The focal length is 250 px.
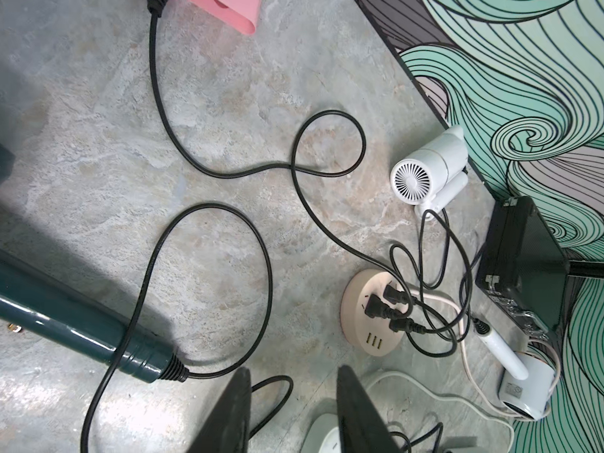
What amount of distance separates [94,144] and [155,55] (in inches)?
3.85

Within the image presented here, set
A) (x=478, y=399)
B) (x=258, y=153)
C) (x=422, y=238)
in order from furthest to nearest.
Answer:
(x=478, y=399)
(x=422, y=238)
(x=258, y=153)

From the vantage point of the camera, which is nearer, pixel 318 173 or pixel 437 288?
pixel 318 173

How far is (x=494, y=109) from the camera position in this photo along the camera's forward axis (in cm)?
47.5

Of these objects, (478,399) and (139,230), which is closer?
(139,230)

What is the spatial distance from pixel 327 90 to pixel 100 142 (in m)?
0.268

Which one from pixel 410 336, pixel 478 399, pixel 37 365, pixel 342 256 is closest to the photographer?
pixel 37 365

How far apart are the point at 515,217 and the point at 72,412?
0.742 metres

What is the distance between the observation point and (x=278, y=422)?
0.298 meters

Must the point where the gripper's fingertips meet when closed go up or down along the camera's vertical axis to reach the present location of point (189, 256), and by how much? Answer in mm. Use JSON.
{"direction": "up", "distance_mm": 24}

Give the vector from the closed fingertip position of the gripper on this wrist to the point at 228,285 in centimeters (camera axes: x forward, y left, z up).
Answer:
(17.6, 7.6, -0.7)

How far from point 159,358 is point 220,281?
83mm

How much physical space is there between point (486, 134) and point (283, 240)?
48.7 cm

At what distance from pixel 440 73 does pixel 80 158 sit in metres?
0.534

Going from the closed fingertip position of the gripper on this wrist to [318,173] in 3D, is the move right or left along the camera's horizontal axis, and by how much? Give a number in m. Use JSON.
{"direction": "right", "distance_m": 0.024}

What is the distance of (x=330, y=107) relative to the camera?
0.349 meters

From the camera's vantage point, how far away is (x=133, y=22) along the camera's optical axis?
23.0 centimetres

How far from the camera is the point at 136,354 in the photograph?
196 millimetres

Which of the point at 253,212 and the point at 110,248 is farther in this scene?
the point at 253,212

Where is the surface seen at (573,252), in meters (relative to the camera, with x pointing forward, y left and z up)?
(0.713, -0.737, -0.065)

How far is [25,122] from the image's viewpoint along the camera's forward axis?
0.623 feet

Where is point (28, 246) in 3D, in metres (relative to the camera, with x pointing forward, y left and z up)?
(0.189, 0.213, -0.014)

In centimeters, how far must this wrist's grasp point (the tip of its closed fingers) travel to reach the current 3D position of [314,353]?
25.4

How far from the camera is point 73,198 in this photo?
0.668ft

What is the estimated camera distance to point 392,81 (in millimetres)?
415

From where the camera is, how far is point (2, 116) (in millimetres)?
184

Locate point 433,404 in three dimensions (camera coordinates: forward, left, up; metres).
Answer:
(0.461, -0.238, -0.301)
